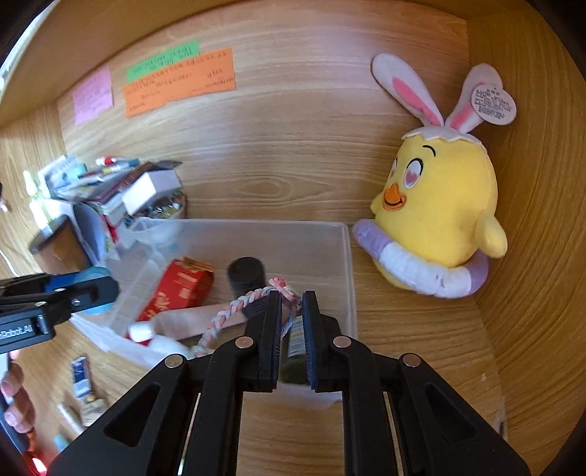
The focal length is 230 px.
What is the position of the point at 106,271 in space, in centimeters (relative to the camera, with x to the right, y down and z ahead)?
(-14.9, 2.4, 14.0)

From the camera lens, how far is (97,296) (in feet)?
0.37

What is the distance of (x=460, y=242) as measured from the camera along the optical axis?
15.2cm

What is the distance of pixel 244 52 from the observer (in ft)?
0.69

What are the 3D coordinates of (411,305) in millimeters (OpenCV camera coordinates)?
(138, 70, 221)

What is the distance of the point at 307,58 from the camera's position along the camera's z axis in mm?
210

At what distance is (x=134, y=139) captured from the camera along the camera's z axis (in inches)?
11.74

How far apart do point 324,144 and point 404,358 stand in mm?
277

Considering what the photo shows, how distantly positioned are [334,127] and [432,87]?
0.495 feet

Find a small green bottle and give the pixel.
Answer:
[295, 341]

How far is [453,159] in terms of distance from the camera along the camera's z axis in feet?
0.48

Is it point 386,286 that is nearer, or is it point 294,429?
point 294,429

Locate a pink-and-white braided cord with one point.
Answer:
[234,306]

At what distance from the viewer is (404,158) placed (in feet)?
0.63

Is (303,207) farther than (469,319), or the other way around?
(303,207)

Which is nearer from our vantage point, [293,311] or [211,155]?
[293,311]

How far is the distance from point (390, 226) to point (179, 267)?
0.23 metres

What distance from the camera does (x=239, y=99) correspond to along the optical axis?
0.836 feet

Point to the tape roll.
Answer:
(93,273)

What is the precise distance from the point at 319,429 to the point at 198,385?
13.4 cm
